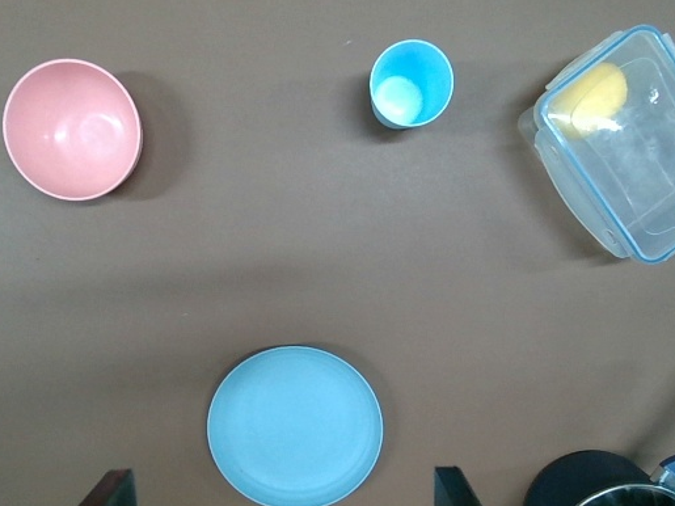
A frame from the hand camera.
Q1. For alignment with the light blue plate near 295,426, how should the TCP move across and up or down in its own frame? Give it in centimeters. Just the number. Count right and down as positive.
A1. [-1.5, 15.1]

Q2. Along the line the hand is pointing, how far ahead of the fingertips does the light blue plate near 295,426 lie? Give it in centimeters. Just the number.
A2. 42.1

